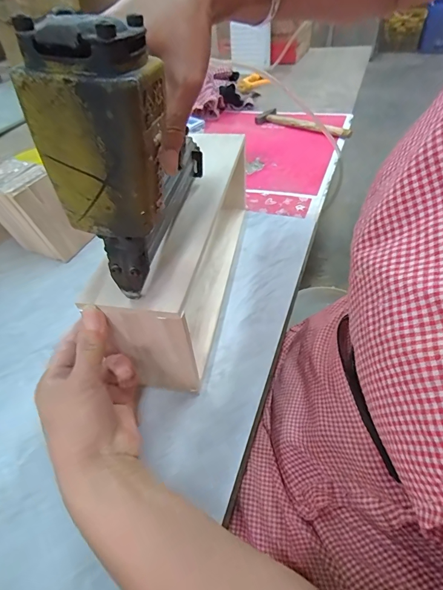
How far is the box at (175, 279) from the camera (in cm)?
41.5
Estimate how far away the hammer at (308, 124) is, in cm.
82.9
